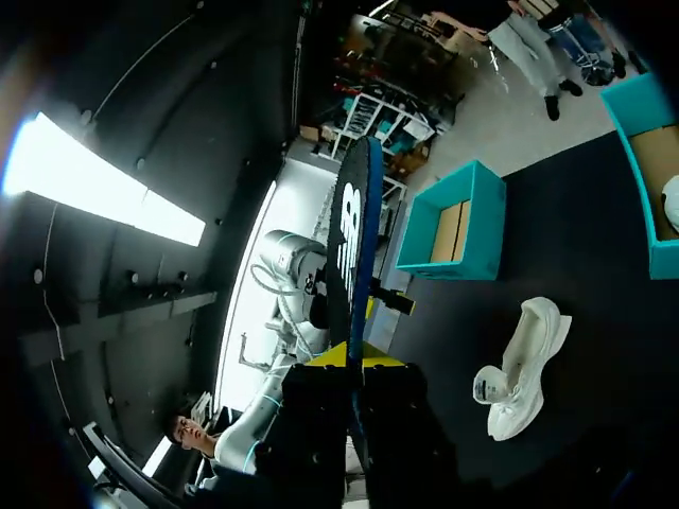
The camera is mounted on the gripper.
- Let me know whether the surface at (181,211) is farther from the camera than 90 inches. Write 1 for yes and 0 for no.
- 0
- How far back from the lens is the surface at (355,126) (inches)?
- 133.8 inches
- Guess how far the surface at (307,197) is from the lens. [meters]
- 4.780 meters
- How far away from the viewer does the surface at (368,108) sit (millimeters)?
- 2882 millimeters
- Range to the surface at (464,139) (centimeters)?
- 222.5 centimeters
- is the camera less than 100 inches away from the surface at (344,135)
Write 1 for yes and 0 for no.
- 0
